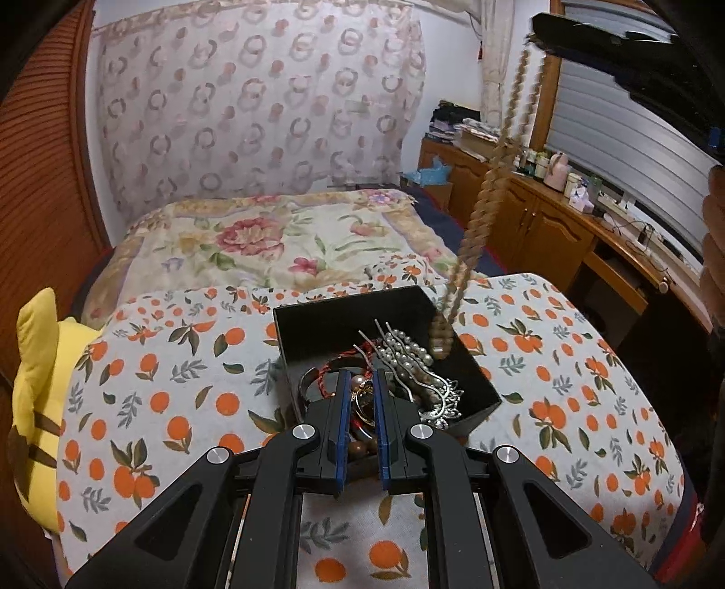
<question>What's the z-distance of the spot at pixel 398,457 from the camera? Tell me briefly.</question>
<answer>It's roughly 0.071 meters from the lens.</answer>
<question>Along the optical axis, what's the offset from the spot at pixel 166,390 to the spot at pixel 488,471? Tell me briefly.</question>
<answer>Estimated -0.130 meters.</answer>
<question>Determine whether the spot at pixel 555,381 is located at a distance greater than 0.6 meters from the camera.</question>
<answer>no</answer>
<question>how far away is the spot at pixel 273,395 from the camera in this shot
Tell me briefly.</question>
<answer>That's 0.212 meters.</answer>
